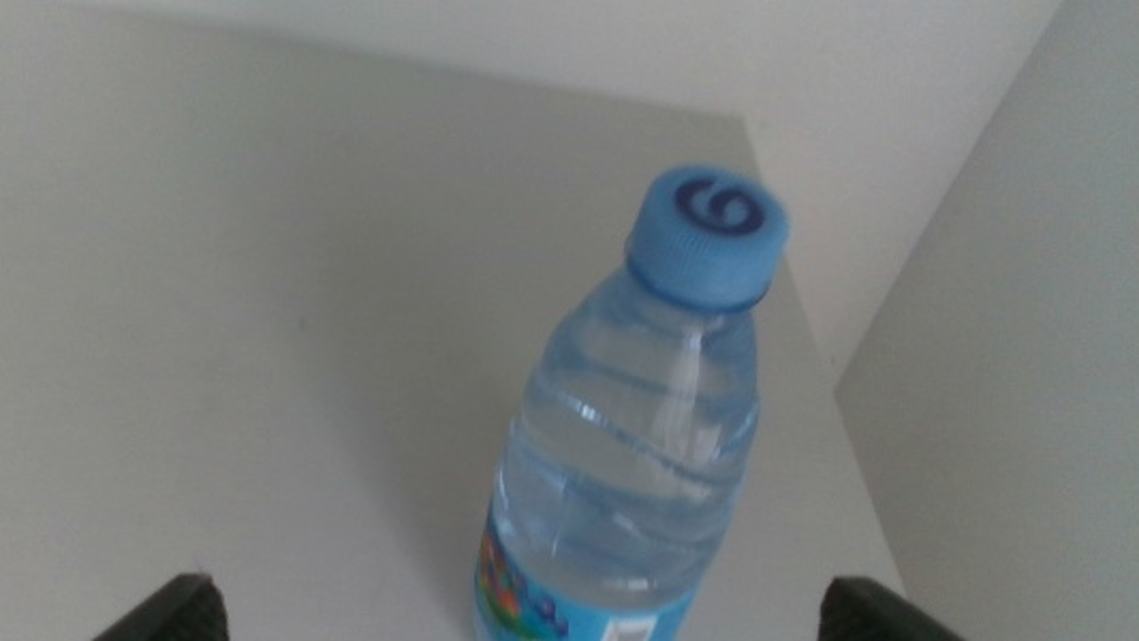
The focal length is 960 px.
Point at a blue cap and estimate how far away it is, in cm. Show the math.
Location: (710, 233)
Endpoints: (639, 212), (775, 264)
Size in pixels = √((775 - 639)² + (264 - 212)²) = 146 px
Physical size ≈ 3.1 cm
Depth = focal length × physical size / size in pixels = 960 × 3.1 / 146 = 20.4 cm
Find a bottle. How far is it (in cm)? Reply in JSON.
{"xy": [575, 541], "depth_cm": 24.9}
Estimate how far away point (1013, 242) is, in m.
0.525
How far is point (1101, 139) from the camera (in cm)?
46.8
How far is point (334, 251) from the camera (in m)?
0.431
